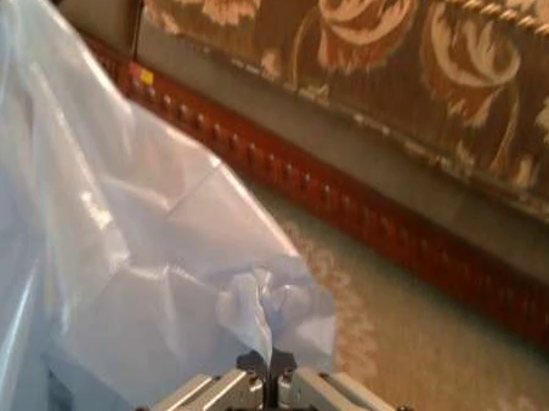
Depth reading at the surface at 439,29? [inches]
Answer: 23.2 in
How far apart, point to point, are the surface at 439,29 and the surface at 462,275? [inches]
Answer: 13.7 in
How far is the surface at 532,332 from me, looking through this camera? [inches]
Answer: 29.8 in
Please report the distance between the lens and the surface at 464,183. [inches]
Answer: 28.0 in
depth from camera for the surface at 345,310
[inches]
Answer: 30.1 in
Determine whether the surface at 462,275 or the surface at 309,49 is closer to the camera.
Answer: the surface at 309,49
